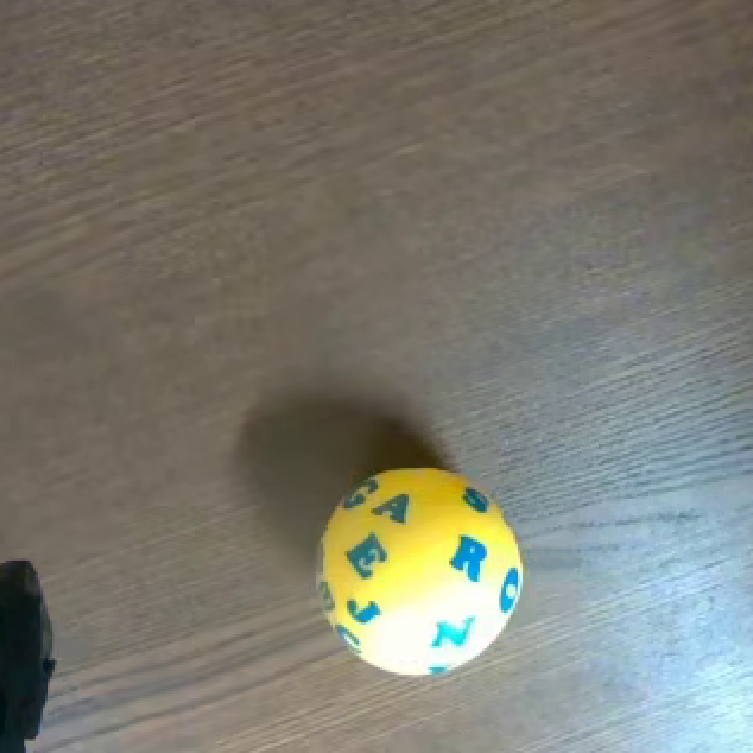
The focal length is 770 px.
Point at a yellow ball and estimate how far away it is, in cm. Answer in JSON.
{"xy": [419, 564], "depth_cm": 22.7}
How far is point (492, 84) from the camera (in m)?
0.267
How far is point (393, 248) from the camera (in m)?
0.272
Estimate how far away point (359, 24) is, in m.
0.260
